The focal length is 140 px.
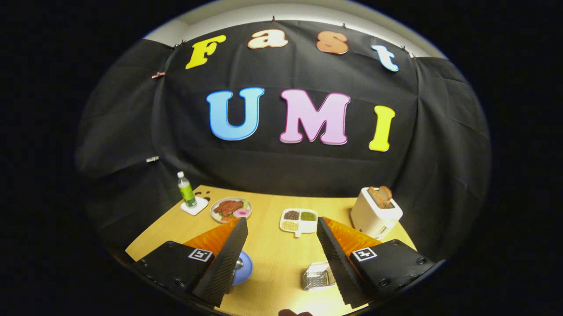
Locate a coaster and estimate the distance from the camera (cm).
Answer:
[194, 206], 60.9 cm

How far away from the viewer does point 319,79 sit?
61.8 centimetres

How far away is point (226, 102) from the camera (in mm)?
684

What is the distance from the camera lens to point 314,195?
862 millimetres

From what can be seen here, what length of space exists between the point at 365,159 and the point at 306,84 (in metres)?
0.59

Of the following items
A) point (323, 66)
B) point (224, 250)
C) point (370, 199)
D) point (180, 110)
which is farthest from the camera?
point (180, 110)

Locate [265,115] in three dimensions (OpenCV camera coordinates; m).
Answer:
(-0.104, -0.291, 0.708)

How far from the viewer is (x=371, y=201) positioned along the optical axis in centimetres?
43.8

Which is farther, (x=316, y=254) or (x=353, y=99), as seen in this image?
(x=353, y=99)

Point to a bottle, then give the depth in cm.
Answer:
(186,190), 57.0 cm

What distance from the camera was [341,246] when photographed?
0.275 ft

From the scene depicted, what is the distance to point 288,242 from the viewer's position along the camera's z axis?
1.467 feet

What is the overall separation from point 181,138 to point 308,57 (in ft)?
3.16

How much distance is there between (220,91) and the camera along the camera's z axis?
2.166ft

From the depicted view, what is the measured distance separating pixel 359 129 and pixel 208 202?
3.117 ft

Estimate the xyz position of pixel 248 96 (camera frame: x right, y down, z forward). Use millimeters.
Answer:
(-197, -412, 671)

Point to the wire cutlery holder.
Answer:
(317,277)

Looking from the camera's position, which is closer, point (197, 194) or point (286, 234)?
point (286, 234)

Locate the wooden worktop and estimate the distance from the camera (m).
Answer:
(272, 254), 0.387 m

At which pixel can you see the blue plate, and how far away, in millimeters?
[246, 269], 307 millimeters

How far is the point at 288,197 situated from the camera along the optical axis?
792mm

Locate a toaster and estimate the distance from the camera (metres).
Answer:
[375,213], 0.375 metres

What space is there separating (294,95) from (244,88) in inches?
10.89
